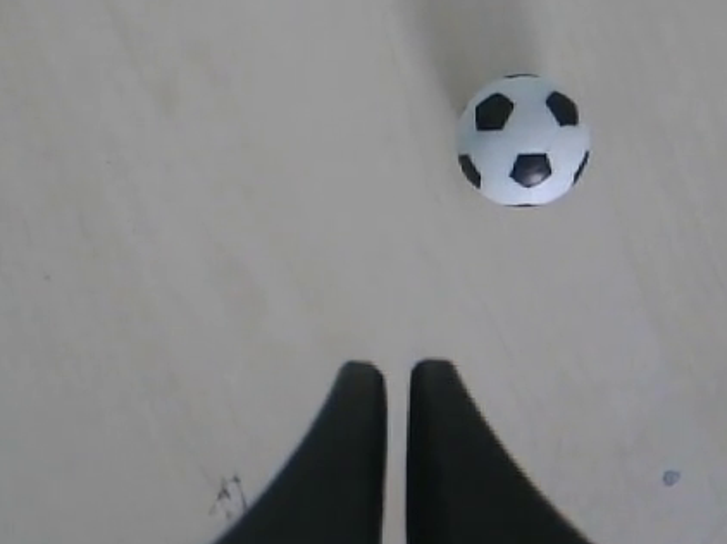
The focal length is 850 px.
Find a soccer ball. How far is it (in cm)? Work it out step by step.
Pixel: (526, 140)
Edge pixels: (457, 139), (590, 139)
Size in pixels = 590 − 457 = 133 px
Physical size ≈ 3.4 cm
Depth = focal length × physical size ÷ size in pixels = 850 × 3.4 ÷ 133 = 21.7 cm
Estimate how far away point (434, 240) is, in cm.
24.5
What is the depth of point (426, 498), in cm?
8.3
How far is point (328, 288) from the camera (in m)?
0.244
